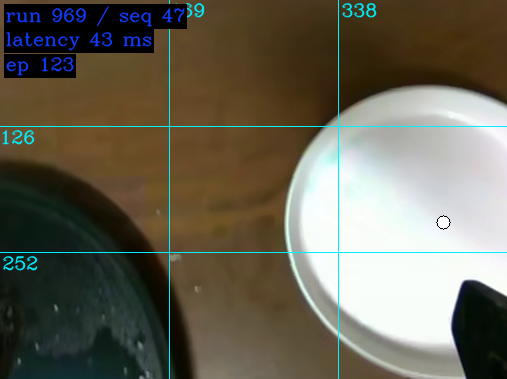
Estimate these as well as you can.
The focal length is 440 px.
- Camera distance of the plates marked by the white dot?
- 12.1 inches
